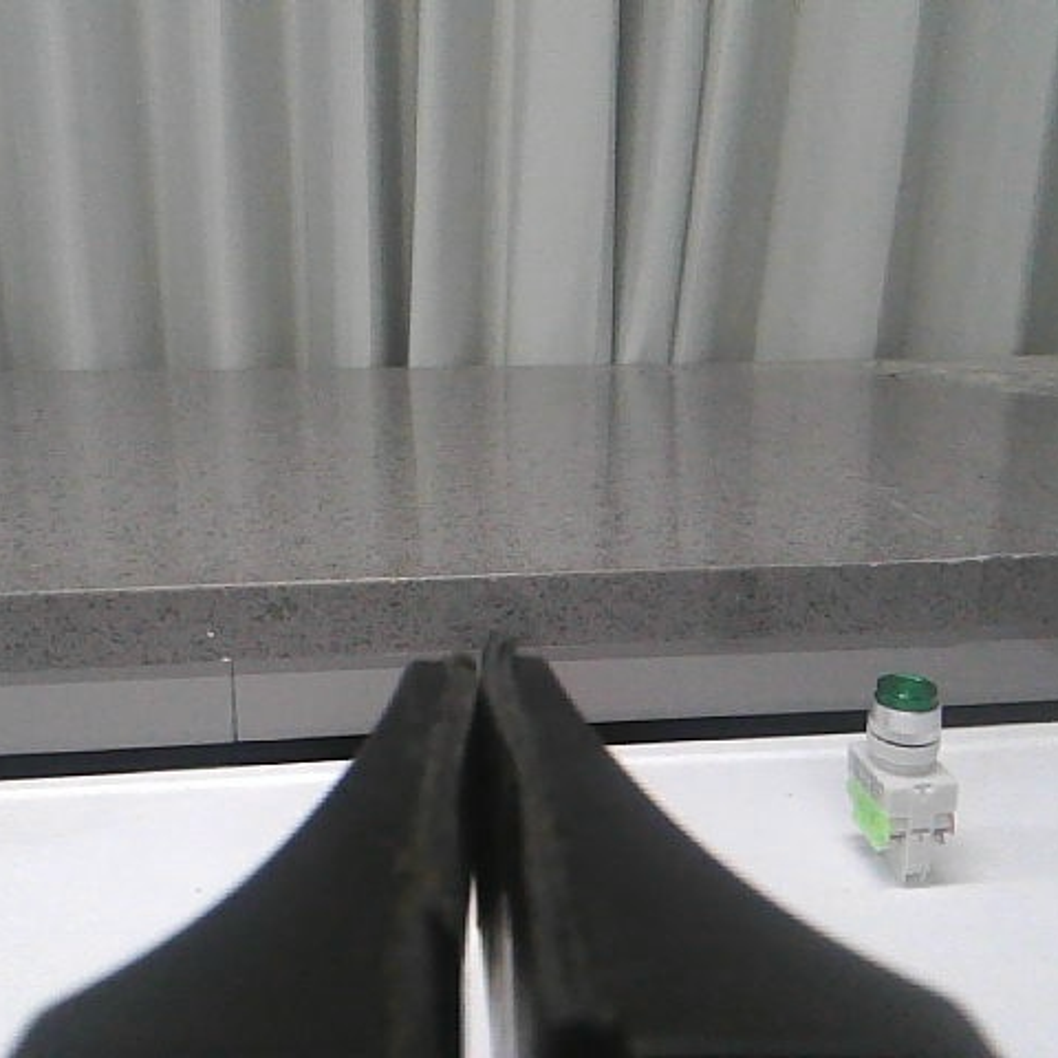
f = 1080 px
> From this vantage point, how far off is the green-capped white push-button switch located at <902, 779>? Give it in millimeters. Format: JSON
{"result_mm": 431}
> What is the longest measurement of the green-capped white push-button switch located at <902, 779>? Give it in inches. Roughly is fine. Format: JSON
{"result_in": 3}
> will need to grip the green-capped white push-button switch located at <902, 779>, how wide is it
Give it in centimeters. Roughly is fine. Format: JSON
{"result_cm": 4}
